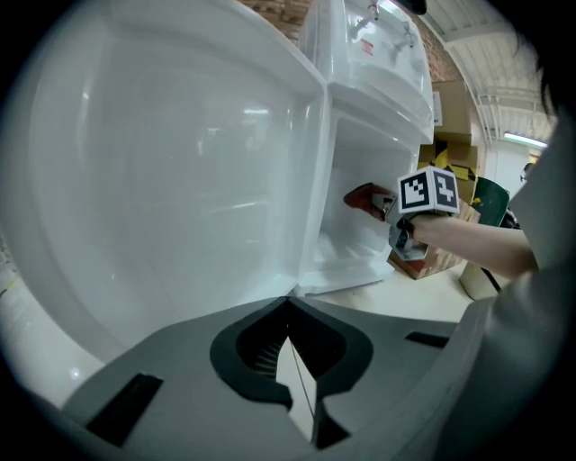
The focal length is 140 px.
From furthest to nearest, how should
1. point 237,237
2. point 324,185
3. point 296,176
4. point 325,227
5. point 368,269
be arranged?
point 325,227
point 368,269
point 324,185
point 296,176
point 237,237

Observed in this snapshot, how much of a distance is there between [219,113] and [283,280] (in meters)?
0.256

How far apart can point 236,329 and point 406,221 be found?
0.285m

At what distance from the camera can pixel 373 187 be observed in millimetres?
320

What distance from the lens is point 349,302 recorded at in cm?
28.8

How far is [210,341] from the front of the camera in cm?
4.9

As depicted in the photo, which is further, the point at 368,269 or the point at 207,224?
the point at 368,269

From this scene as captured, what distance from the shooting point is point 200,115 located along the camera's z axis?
0.250 ft

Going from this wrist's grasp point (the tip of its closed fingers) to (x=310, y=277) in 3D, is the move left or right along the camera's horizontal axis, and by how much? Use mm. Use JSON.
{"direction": "right", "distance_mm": 41}

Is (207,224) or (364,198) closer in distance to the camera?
(207,224)

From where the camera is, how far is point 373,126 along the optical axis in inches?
8.03

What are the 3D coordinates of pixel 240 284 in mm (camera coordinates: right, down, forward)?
(-67, 78, 177)

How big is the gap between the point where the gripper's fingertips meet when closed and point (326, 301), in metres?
0.222

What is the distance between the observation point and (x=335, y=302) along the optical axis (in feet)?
0.934

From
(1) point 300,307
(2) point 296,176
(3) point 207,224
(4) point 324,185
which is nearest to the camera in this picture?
(1) point 300,307

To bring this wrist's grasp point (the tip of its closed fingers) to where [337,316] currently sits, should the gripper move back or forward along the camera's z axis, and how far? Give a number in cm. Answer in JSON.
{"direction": "back", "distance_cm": 3.9}

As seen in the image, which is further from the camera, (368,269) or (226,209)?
(368,269)

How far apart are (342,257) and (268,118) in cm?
32.3

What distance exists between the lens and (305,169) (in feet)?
0.590

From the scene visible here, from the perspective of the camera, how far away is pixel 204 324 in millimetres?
62

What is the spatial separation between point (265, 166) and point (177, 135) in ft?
0.318

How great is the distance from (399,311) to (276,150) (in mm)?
455

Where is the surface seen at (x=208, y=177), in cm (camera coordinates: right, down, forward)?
(-6.9, -4.5, 10.4)

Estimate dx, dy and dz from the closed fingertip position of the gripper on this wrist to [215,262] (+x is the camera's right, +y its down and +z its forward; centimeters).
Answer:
(-8.7, -1.8, 2.5)

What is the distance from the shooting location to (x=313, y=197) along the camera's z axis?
19.7 cm

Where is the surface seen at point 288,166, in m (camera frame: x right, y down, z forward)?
(0.000, -0.087, 0.176)

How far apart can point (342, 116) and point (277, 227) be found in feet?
0.724
